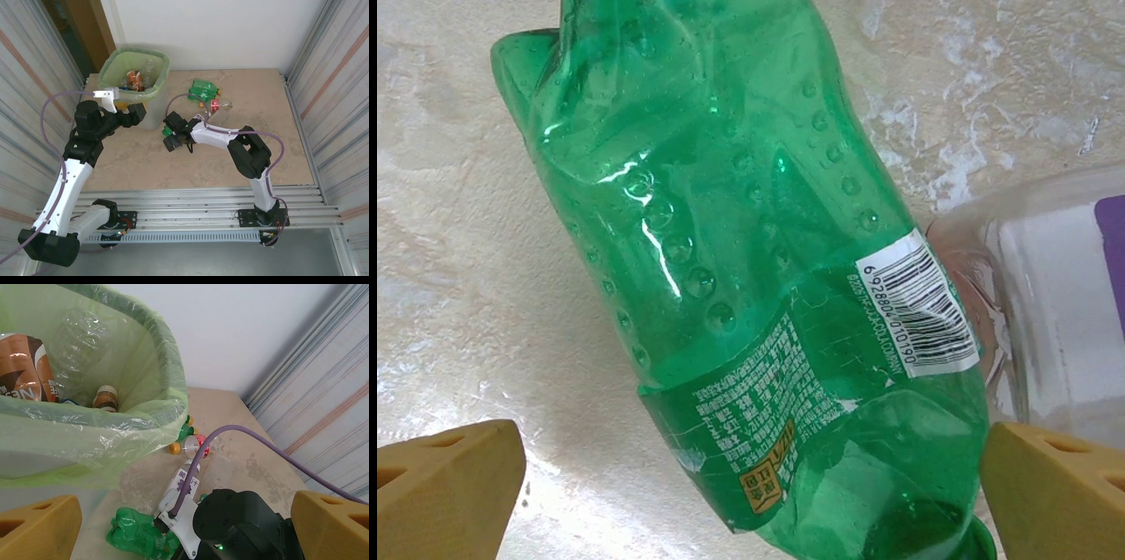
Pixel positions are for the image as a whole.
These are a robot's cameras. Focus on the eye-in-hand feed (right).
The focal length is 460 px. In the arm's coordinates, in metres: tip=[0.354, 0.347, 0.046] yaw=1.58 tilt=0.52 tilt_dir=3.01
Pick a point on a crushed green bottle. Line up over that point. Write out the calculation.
Crushed green bottle: at (751, 280)
Where the gripper would land: (751, 442)
Gap right in the picture ≈ -0.001 m
Gap up in the picture ≈ 0.033 m
Picture right, in the arm's axes = (cos(yaw), sin(yaw)) = (cos(1.58), sin(1.58)) = (-0.009, 1.000)
Picture up, in the arm's axes = (-sin(yaw), cos(yaw)) = (-1.000, -0.009)
Move = gap right × picture right + gap up × picture up = -0.001 × (-0.009, 1.000) + 0.033 × (-1.000, -0.009) = (-0.033, -0.001) m
New position = tip + move = (0.354, 0.347) + (-0.033, -0.001) = (0.321, 0.346) m
Length of the move = √((-0.033)² + (-0.001)²) = 0.033 m
Already lined up (within 0.02 m)? 0.033 ≥ 0.02, so no
